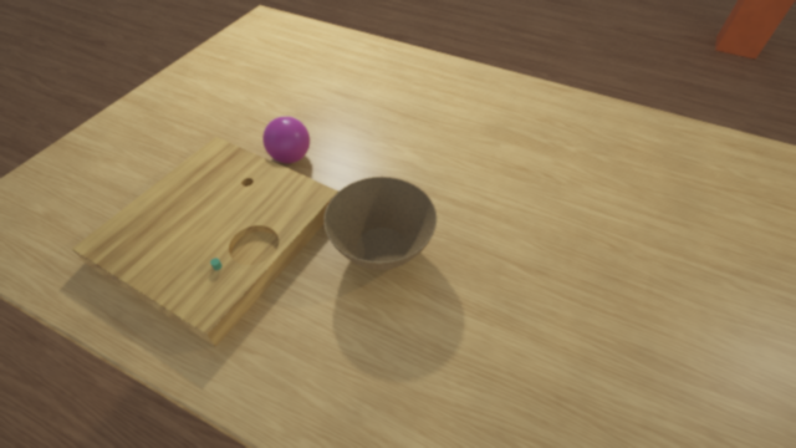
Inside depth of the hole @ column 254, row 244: 1.0 cm
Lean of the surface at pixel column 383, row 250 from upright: 90 deg
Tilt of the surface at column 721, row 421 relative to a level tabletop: 0 deg
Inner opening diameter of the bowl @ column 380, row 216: 10.6 cm
